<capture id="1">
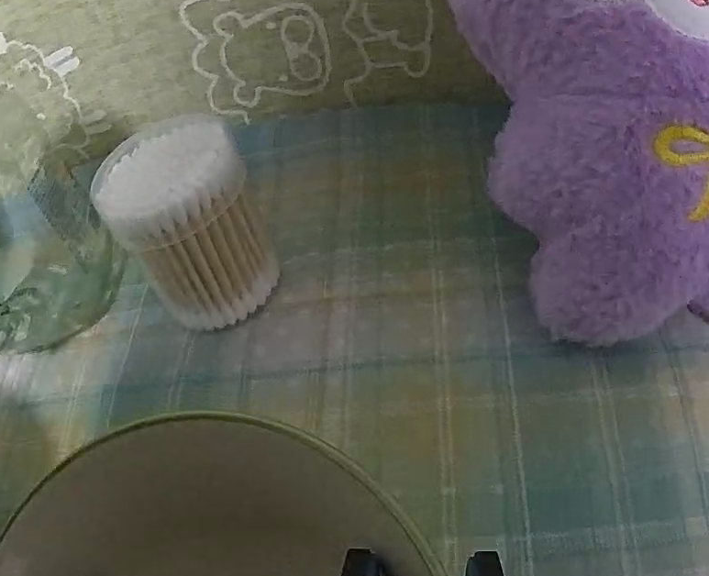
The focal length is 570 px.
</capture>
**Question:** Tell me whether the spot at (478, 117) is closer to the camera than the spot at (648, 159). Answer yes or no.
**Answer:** No.

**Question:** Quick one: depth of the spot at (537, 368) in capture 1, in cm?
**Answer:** 19.3 centimetres.

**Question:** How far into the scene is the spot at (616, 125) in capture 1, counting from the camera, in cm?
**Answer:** 15.5 centimetres.

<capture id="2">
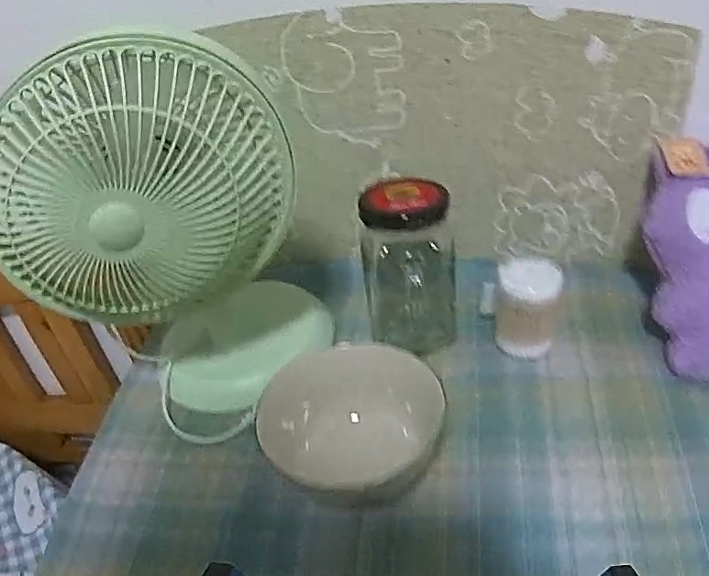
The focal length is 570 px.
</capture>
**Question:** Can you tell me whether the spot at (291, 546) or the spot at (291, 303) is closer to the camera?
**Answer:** The spot at (291, 546).

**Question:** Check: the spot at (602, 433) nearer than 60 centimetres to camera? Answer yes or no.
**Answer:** Yes.

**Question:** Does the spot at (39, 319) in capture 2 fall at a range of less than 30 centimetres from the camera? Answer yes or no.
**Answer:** No.

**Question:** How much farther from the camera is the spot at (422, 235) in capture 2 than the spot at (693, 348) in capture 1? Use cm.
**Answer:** 24.3 centimetres.

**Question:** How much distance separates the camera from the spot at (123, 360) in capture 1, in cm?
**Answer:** 23.7 centimetres.

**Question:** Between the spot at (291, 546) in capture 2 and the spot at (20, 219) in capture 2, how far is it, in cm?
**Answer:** 28.3 centimetres.

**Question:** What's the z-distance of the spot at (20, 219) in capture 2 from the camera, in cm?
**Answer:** 31.5 centimetres.

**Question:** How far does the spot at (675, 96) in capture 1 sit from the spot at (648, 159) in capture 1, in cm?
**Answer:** 2.2 centimetres.

